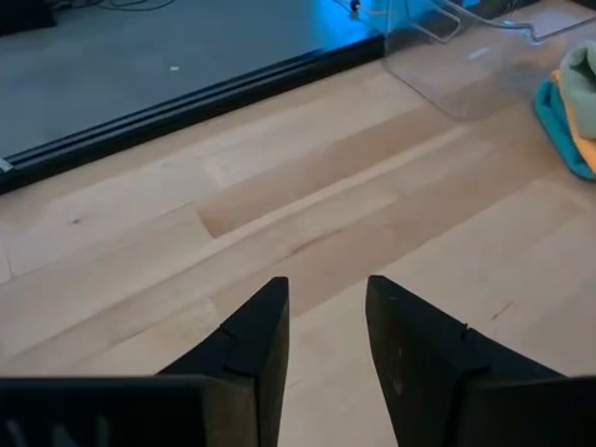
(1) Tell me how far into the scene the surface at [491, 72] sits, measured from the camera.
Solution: 18.0 inches
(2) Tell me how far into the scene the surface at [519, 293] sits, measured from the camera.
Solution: 12.0 inches
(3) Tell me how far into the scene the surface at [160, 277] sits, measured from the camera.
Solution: 12.0 inches
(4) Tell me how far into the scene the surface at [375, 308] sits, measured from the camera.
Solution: 3.6 inches
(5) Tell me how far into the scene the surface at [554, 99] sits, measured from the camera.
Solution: 16.8 inches
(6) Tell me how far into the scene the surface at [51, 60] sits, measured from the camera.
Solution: 81.7 inches
